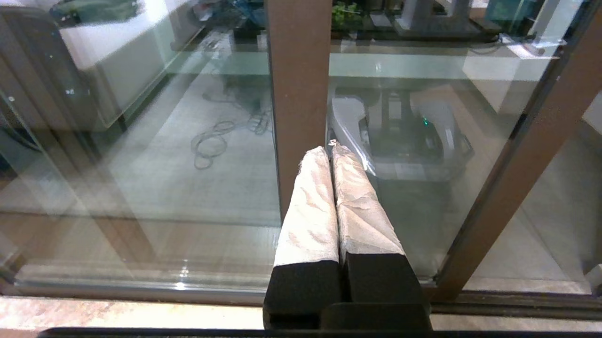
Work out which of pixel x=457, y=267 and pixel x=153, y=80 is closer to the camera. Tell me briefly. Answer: Between pixel x=457, y=267 and pixel x=153, y=80, the lens is nearest to pixel x=153, y=80.
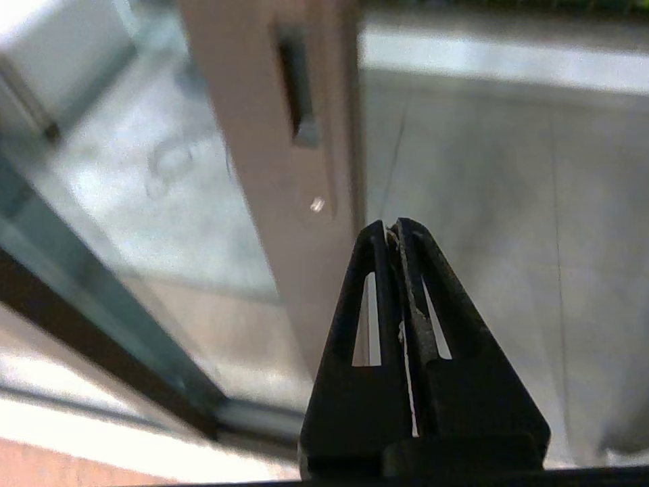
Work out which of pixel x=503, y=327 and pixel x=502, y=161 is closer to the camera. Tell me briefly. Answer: Between pixel x=503, y=327 and pixel x=502, y=161, the lens is nearest to pixel x=503, y=327.
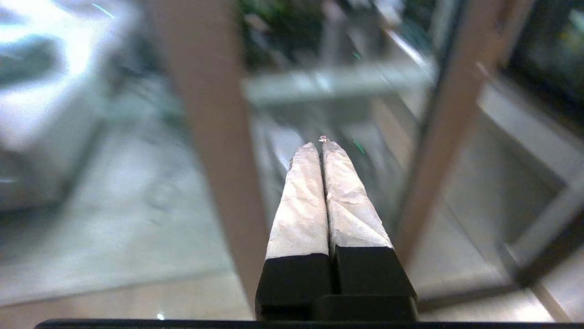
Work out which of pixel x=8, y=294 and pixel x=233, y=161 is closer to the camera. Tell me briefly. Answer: Between pixel x=8, y=294 and pixel x=233, y=161, the lens is nearest to pixel x=233, y=161.
